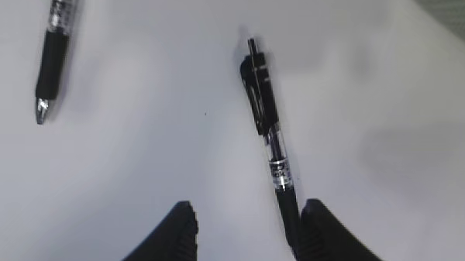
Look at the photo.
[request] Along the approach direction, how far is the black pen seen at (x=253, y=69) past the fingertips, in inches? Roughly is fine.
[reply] That'd be 5 inches.
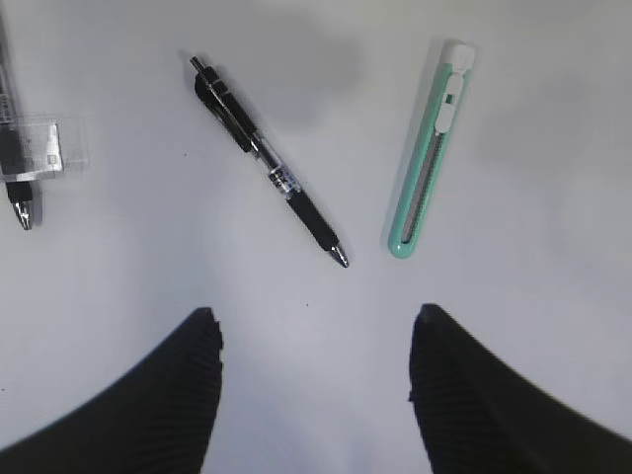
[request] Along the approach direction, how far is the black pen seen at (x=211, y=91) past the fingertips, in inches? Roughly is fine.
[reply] That'd be 7 inches.
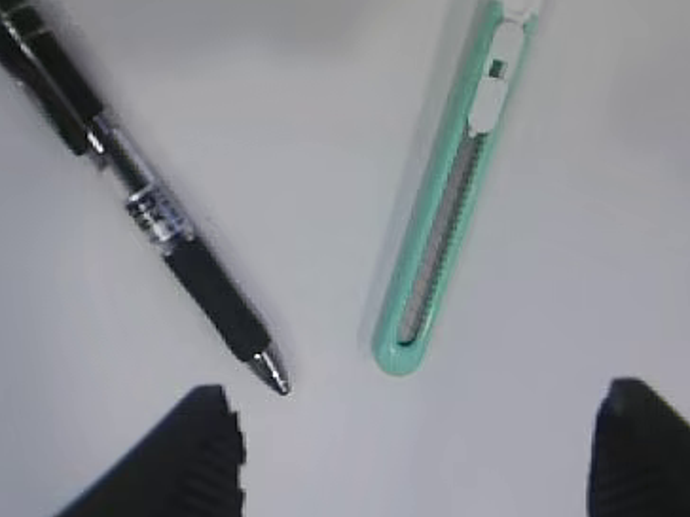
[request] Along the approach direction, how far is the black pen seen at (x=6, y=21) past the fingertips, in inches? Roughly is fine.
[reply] That'd be 6 inches.
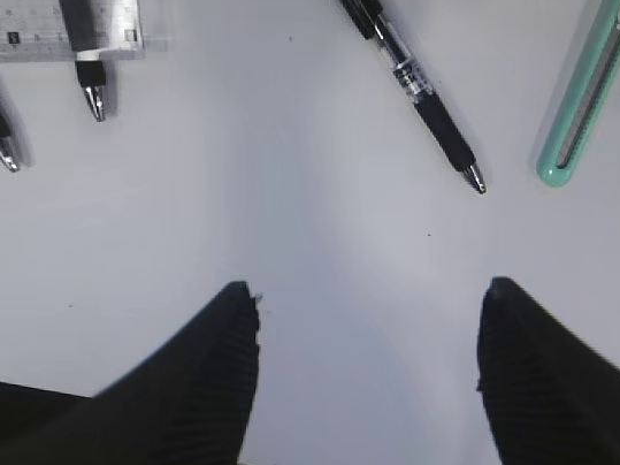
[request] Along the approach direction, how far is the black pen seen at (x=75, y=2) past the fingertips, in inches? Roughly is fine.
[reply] That'd be 6 inches.
